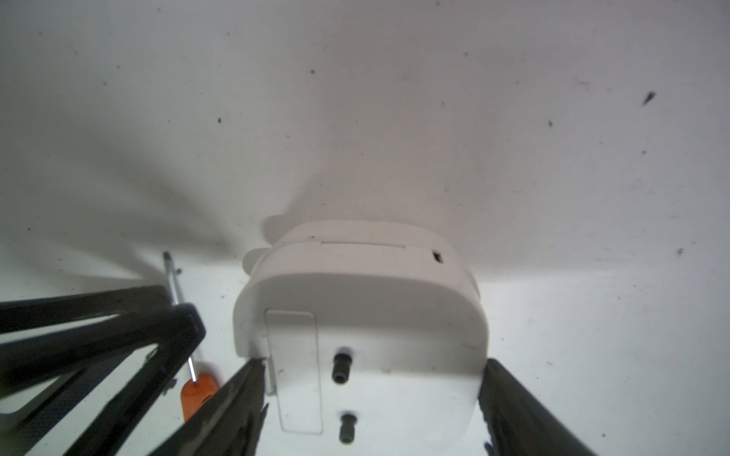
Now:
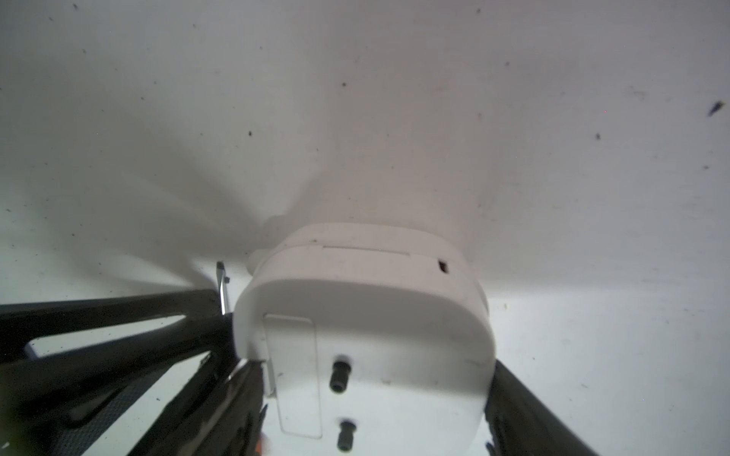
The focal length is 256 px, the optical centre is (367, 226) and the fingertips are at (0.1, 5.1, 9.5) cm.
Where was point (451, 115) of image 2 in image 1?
[420, 106]
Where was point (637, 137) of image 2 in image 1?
[585, 126]
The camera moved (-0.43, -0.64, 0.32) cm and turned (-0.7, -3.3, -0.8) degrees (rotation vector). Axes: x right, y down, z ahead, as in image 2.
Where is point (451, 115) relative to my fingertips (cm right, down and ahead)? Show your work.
Same point in image 1: (420, 106)
Lens distortion: small, but non-square pixels can throw off triangulation
Estimated depth ≈ 8.7 cm
Right of the camera ≈ 2.9 cm
Down from the camera ≈ -3.5 cm
Offset = (right, down, depth) - fingertips = (2.9, -3.5, 8.7) - (0.1, 5.1, 9.5) = (2.8, -8.6, -0.8) cm
If I closed now, would that point be between the fingertips? no
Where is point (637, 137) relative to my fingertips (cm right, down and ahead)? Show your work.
Same point in image 1: (585, 126)
Lens distortion: small
Without the rotation = (585, 126) rotated by (0.7, 3.3, 0.8) degrees = (614, 120)
Disparity in x = 614 - 637 = -23 px
Pixels from centre = 614 - 367 = 247 px
Depth = (focal length * move right - pixels from centre * move ahead) / disparity = (256 * (-0.43) - 247 * 0.32) / (-23) = (-110.08 - 79.04) / (-23) = -189.12 / (-23) = 8.2 cm
Right of the camera ≈ 8.7 cm
Down from the camera ≈ -2.7 cm
Offset = (right, down, depth) - fingertips = (8.7, -2.7, 8.2) - (0.1, 5.1, 9.5) = (8.6, -7.8, -1.3) cm
If I closed now, would that point be between the fingertips? no
